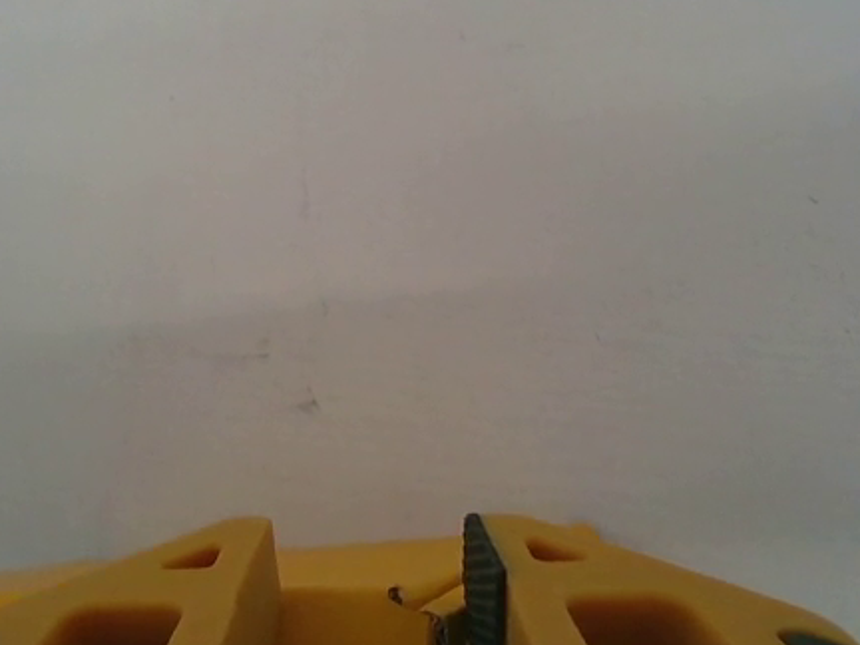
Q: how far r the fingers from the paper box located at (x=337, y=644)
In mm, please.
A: 12 millimetres
